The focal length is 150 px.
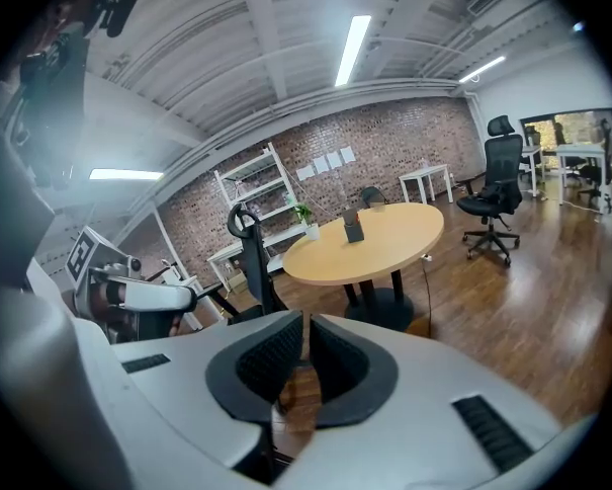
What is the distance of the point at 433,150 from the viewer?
241.4 centimetres

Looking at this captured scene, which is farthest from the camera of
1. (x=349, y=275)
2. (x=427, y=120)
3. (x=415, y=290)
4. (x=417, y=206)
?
(x=427, y=120)

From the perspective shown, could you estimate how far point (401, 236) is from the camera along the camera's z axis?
23.65 inches

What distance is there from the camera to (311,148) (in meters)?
2.463

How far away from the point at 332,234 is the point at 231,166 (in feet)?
8.551

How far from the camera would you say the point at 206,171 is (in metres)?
2.538

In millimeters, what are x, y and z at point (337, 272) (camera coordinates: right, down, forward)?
(118, 106, 567)

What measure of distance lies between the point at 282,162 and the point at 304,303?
92.83 inches

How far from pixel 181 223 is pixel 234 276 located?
1814 mm

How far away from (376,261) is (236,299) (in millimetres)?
2459

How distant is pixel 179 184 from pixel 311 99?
3063mm

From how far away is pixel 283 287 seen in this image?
2.107 metres

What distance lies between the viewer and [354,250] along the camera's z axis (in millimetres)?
673

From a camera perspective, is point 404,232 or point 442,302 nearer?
point 404,232

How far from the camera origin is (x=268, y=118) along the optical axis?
2.057m

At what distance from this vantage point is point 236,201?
7.000 feet

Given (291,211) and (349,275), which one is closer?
(349,275)

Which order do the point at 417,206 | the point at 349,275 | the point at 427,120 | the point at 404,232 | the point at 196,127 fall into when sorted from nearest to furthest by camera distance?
the point at 349,275, the point at 404,232, the point at 417,206, the point at 196,127, the point at 427,120

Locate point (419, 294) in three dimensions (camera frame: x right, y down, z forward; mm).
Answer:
(931, 413, 1062)

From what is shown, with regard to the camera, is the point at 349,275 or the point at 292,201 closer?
the point at 349,275

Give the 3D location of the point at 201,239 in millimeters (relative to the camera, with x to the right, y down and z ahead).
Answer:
(-2263, -105, 2949)

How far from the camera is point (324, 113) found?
226.3 centimetres

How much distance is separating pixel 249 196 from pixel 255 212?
314 millimetres
